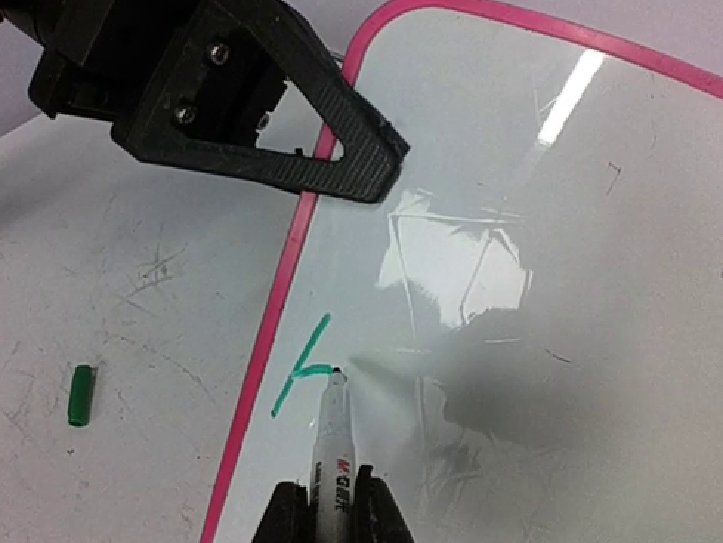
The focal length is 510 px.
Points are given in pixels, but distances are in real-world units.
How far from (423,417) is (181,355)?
0.749 ft

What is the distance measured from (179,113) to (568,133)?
111 millimetres

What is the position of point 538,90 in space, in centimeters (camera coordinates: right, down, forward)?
(4.8, -4.8, 12.6)

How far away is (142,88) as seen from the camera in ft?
0.458

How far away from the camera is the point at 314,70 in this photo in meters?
0.134

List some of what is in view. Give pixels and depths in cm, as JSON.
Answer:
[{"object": "white marker", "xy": [336, 460], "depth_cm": 10.0}]

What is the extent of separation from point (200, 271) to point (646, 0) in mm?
460

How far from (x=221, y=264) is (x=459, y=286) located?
0.280m

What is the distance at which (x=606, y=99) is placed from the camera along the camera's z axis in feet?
0.393

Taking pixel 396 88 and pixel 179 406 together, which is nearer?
pixel 396 88

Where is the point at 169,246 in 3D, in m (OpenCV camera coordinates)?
(-0.156, -0.020, 0.395)

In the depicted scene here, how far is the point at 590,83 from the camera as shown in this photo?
121 millimetres

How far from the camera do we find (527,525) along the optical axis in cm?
14.4

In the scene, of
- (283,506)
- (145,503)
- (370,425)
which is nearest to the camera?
(283,506)

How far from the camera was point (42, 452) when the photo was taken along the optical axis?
0.884ft

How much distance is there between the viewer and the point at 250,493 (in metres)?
0.176

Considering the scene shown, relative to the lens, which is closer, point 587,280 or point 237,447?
point 587,280

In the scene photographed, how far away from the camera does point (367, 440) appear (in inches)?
6.20
